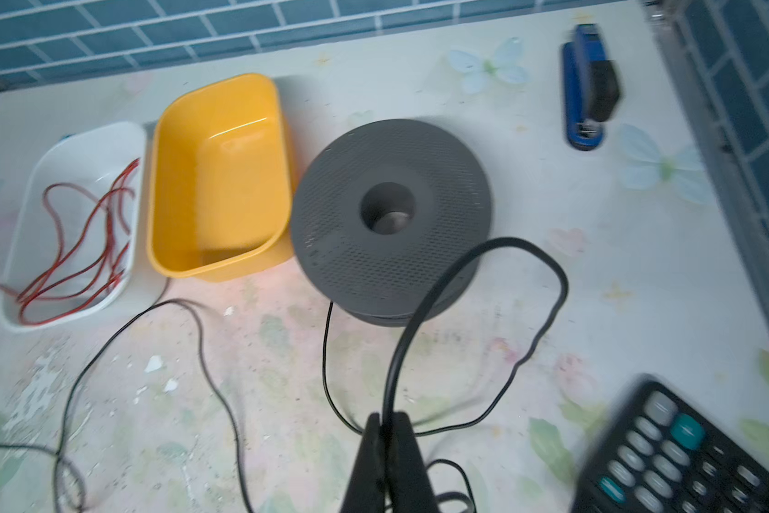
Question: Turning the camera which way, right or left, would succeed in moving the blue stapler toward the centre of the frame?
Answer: right

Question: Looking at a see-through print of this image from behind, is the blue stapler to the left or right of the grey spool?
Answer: left

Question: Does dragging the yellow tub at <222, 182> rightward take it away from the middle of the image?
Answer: no

